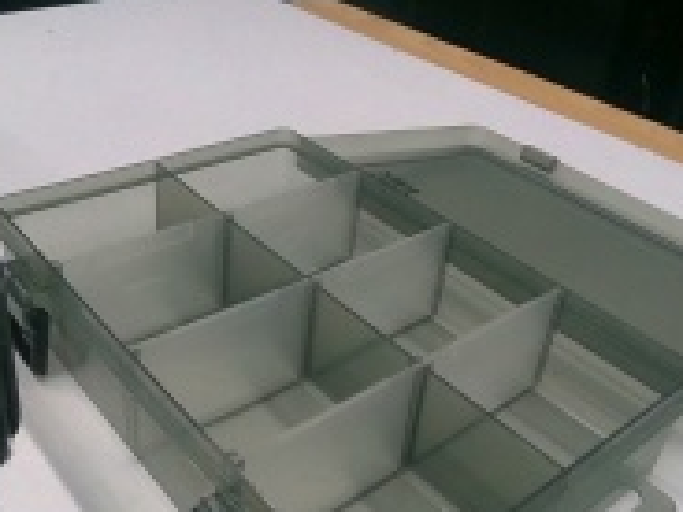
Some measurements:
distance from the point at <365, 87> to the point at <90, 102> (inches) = 7
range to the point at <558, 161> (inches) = 16
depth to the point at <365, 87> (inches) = 20
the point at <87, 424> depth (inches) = 10
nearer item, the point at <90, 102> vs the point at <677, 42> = point at <90, 102>
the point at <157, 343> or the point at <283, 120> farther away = point at <283, 120>
